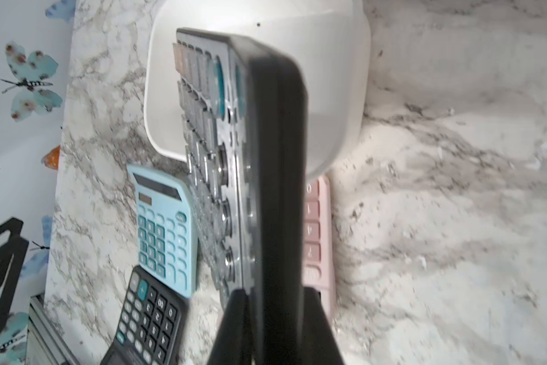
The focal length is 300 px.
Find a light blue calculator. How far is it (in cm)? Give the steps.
Location: (166, 228)
Opposite edges: (158, 171), (173, 289)
Size in pixels = √((173 − 158)² + (289 − 171)²) = 119 px
Actual size ≈ 14.8 cm
Distance from the camera = focal length × actual size ÷ size in pixels = 300 × 14.8 ÷ 119 = 37.3 cm
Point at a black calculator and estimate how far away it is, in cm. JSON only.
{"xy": [140, 360], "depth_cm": 39.8}
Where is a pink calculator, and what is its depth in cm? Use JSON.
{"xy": [318, 261], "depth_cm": 25.6}
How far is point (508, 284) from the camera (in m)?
0.199
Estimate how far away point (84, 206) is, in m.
0.562
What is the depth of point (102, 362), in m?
0.423
